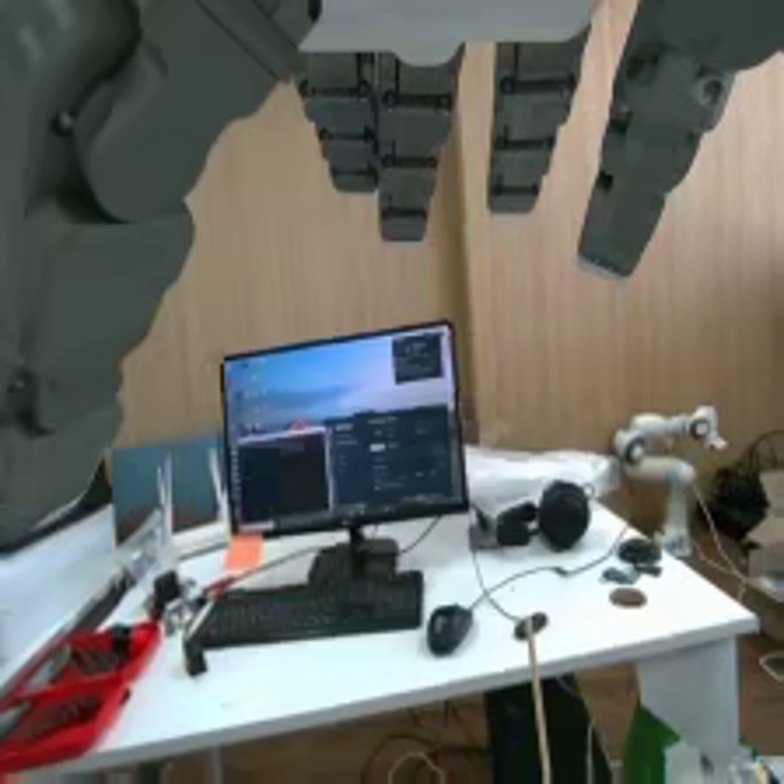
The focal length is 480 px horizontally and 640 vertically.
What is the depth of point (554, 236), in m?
2.531
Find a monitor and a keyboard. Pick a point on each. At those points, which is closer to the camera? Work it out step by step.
Monitor: at (355, 432), depth ≈ 107.0 cm
Keyboard: at (372, 607), depth ≈ 89.7 cm
Comparison: 89.7 < 107.0
Answer: keyboard
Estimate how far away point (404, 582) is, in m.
0.961
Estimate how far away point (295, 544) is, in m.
1.249
